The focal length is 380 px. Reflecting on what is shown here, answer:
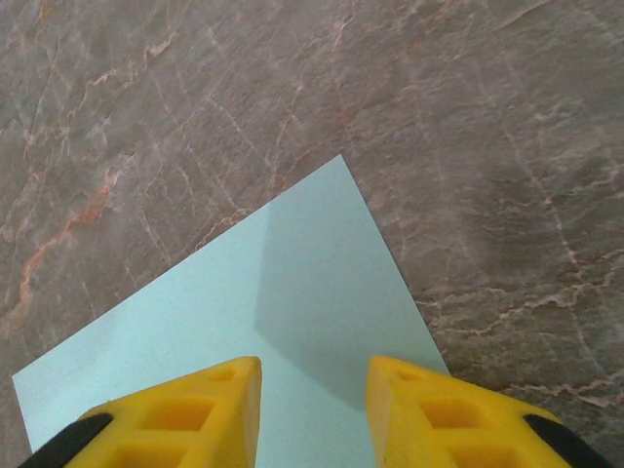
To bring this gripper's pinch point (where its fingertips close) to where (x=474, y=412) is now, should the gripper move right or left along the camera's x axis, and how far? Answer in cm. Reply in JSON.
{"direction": "right", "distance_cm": 2.8}

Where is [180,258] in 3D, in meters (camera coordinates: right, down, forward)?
(-0.044, 0.009, 0.123)

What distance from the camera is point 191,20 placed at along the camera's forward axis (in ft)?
0.38

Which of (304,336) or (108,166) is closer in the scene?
(304,336)

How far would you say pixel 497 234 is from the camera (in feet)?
0.26

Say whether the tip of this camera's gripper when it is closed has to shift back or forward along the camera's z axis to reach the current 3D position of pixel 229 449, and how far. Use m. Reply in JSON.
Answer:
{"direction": "back", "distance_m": 0.031}

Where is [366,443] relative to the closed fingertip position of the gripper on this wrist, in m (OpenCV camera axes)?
(0.012, 0.018, 0.001)

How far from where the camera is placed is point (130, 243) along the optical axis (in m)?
0.14

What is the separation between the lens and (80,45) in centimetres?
14.5

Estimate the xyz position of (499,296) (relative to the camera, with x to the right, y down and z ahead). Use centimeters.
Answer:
(3.8, 1.4, 7.9)

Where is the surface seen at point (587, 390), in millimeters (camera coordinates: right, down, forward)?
(52, 31, 72)

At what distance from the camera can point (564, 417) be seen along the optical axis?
0.244ft

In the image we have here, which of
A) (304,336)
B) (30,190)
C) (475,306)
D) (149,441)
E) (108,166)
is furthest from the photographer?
(30,190)

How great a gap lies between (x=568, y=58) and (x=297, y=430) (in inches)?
4.22

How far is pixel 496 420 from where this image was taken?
6.2 centimetres

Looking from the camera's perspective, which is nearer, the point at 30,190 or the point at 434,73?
the point at 434,73

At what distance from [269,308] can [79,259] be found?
0.09 m

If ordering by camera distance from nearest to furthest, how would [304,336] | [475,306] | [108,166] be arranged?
[475,306] < [304,336] < [108,166]

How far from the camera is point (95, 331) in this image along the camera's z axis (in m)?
0.15

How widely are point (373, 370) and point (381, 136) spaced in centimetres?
5.4

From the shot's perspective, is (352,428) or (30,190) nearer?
(352,428)

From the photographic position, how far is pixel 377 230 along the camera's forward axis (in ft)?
0.30

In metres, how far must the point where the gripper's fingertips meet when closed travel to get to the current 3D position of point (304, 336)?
0.01

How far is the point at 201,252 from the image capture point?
118 millimetres

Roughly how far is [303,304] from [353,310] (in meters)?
0.01

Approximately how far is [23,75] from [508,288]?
0.20 metres

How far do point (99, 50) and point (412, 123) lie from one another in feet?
0.40
